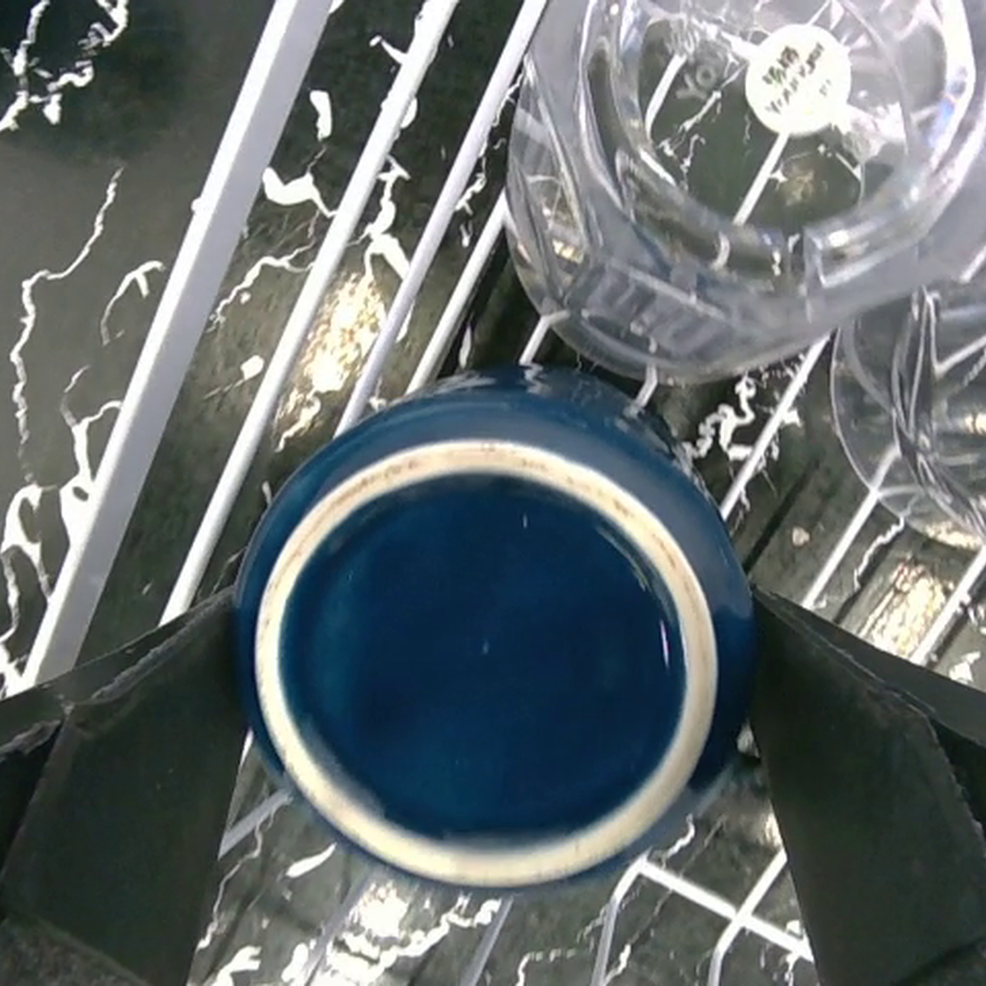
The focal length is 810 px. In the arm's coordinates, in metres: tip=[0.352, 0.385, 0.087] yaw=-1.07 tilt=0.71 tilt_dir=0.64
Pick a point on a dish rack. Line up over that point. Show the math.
Dish rack: at (286, 46)
Going straight down, the gripper lands at: (497, 606)
Offset right in the image ≈ -0.061 m
Offset up in the image ≈ 0.124 m
Image right, in the arm's axes = (cos(yaw), sin(yaw)) = (cos(-1.07), sin(-1.07)) = (0.480, -0.877)
Image up, in the arm's axes = (-sin(yaw), cos(yaw)) = (0.877, 0.480)
Move = offset right × image right + offset up × image up = -0.061 × (0.480, -0.877) + 0.124 × (0.877, 0.480) = (0.079, 0.113) m
Goal = tip + move = (0.352, 0.385) + (0.079, 0.113) = (0.431, 0.498) m
Length of the move = √(0.079² + 0.113²) = 0.138 m
Already lined up (within 0.02 m)? 0.138 ≥ 0.02, so no
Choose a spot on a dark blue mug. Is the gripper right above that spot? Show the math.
Dark blue mug: at (496, 631)
Going straight down, the gripper lands at: (497, 606)
Offset right in the image ≈ 0.004 m
Offset up in the image ≈ 0.005 m, ignoring height (the point only appears below the landing spot because of the viewpoint)
Image right, in the arm's axes = (cos(yaw), sin(yaw)) = (cos(-1.07), sin(-1.07)) = (0.480, -0.877)
Image up, in the arm's axes = (-sin(yaw), cos(yaw)) = (0.877, 0.480)
Move = offset right × image right + offset up × image up = 0.004 × (0.480, -0.877) + 0.005 × (0.877, 0.480) = (0.006, -0.001) m
Goal = tip + move = (0.352, 0.385) + (0.006, -0.001) = (0.358, 0.384) m
Length of the move = √(0.006² + (-0.001)²) = 0.006 m
Lined up (within 0.02 m)? 0.006 < 0.02, so yes
